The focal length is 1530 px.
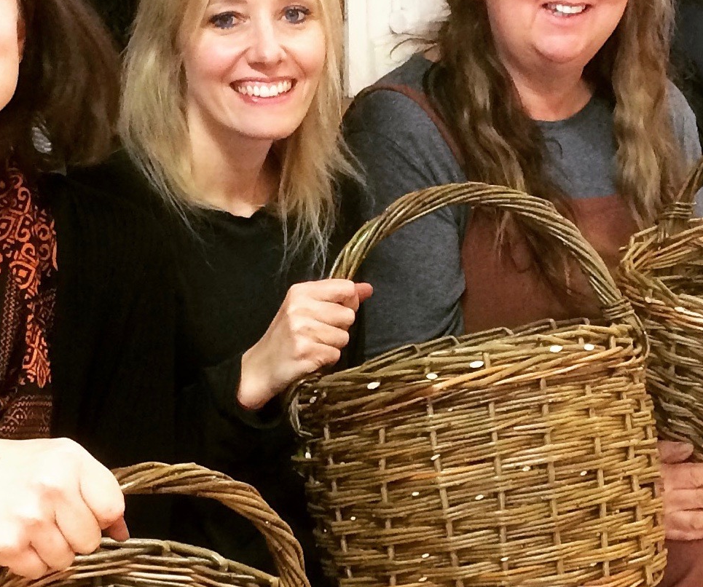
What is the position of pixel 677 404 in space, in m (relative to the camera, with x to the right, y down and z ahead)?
(0.33, 0.11, 1.57)

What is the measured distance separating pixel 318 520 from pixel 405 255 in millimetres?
369

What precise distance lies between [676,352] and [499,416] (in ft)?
1.11

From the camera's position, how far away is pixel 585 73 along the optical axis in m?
1.87

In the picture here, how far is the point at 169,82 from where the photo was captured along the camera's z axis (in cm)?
157

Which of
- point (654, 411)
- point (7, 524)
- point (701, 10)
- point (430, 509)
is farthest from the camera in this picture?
point (701, 10)

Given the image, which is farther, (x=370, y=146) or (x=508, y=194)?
(x=370, y=146)

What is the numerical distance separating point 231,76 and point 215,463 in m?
0.39

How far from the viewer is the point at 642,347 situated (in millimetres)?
1405

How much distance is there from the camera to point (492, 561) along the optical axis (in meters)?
1.30

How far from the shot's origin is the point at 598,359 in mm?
1310

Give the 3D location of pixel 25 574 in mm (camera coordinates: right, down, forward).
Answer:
(-209, 180, 967)

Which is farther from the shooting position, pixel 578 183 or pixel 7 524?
pixel 578 183

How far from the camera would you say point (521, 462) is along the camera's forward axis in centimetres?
128

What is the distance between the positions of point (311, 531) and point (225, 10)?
0.53 m

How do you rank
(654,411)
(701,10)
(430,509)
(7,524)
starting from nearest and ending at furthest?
(7,524), (430,509), (654,411), (701,10)

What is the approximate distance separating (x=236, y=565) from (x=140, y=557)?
8 cm

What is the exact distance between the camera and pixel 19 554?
939 mm

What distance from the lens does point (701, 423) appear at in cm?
155

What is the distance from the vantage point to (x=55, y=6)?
1328 millimetres

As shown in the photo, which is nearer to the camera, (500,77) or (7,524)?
(7,524)

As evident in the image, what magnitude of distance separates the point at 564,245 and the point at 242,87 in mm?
360

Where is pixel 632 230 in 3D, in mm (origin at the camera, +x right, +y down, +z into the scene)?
(330, -73, 1824)
